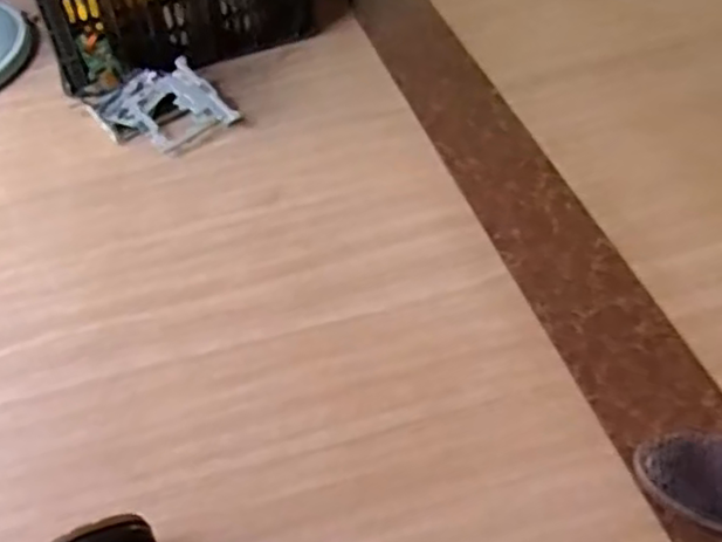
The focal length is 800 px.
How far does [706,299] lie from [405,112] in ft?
1.76

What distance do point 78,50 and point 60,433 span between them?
2.414 ft

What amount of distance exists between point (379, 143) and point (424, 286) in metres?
0.29

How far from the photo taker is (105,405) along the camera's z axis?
37.87 inches

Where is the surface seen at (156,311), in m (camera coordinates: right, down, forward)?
(-0.282, 0.056, 1.063)

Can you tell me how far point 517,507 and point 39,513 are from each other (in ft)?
1.73

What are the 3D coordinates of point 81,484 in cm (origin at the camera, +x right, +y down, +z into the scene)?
(-32.5, 24.6, 89.5)

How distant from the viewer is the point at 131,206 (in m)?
1.20

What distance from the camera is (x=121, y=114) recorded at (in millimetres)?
1345

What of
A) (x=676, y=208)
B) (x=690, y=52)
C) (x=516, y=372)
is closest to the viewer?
(x=516, y=372)

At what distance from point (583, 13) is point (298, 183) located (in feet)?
2.58

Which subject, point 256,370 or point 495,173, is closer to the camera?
point 256,370

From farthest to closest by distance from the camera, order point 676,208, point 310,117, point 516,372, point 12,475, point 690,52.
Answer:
point 690,52 → point 310,117 → point 676,208 → point 516,372 → point 12,475

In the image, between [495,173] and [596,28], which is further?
[596,28]

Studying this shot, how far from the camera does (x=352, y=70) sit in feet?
4.59

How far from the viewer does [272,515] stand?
2.859 ft

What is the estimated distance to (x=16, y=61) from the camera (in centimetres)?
148.6

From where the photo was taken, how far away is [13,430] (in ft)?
3.08

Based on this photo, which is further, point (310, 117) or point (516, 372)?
point (310, 117)

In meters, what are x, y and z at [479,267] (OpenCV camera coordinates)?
(0.154, -0.005, 1.109)

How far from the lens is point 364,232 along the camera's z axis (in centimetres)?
115.6

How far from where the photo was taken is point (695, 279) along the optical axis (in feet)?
3.56

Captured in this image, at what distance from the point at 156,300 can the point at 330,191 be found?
312 mm
